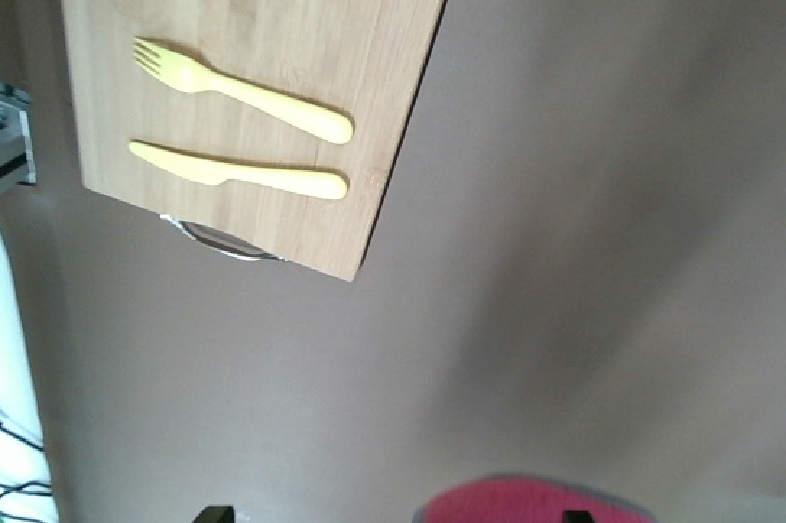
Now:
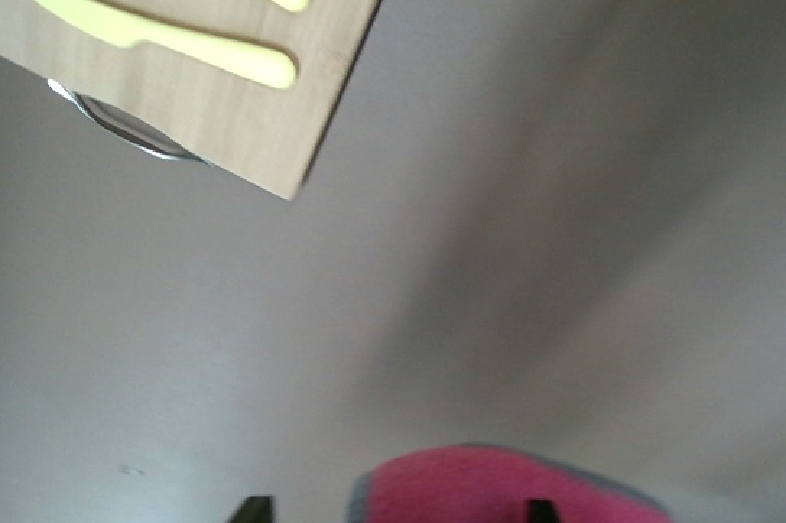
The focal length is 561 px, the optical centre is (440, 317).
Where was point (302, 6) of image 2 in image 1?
[347, 139]
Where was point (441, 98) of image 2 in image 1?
[465, 189]
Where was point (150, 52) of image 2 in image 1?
[235, 186]
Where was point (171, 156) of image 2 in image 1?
[254, 258]
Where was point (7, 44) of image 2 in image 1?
[131, 194]
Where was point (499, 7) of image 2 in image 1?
[501, 117]
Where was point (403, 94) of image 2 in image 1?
[434, 189]
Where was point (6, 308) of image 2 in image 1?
[133, 387]
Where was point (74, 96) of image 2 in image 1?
[180, 223]
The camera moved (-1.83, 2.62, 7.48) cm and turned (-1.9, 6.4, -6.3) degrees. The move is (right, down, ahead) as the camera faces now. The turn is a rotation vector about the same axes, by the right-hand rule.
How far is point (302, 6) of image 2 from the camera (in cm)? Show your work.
Same point in image 1: (347, 139)
Lens distortion: small
With the camera's turn undone = (347, 139) rotated by (1.9, -6.4, 6.3) degrees = (302, 101)
Shift in y = 101 − 6 = 95 px
Pixels from centre = 101 − 317 = -216 px
Depth = (focal length × move down − pixels from centre × move ahead) / shift = (561 × 2.62 − (-216) × 7.48) / 95 = (1469.82 − (-1615.68)) / 95 = 3085.5 / 95 = 32.5 cm
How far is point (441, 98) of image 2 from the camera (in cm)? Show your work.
Same point in image 1: (465, 189)
Lens distortion: small
With the camera's turn undone = (465, 189) rotated by (1.9, -6.4, 6.3) degrees = (417, 169)
Shift in y = 169 − 98 = 71 px
Pixels from centre = 169 − 317 = -148 px
Depth = (focal length × move down − pixels from centre × move ahead) / shift = (561 × 2.62 − (-148) × 7.48) / 71 = (1469.82 − (-1107.04)) / 71 = 2576.86 / 71 = 36.3 cm
